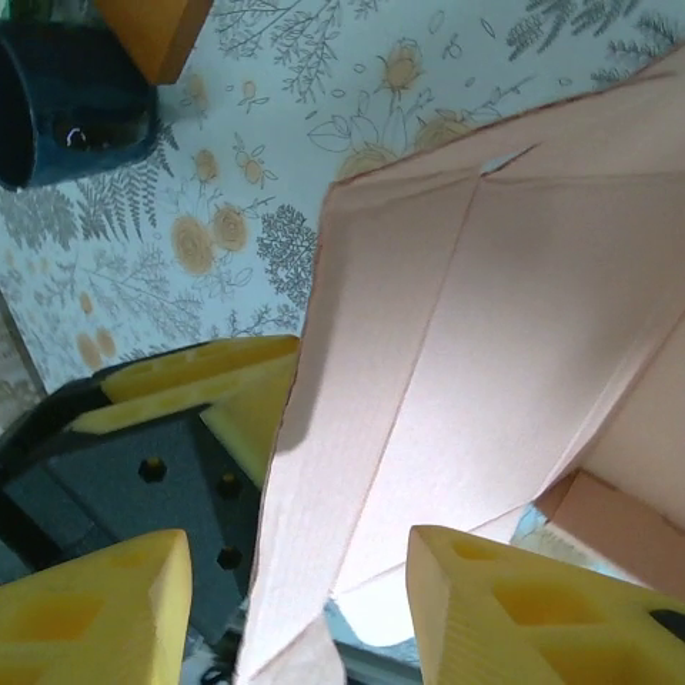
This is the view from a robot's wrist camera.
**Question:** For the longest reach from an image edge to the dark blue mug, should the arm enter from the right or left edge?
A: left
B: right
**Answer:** B: right

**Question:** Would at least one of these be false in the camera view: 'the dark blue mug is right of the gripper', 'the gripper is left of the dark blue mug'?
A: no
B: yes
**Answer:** B: yes

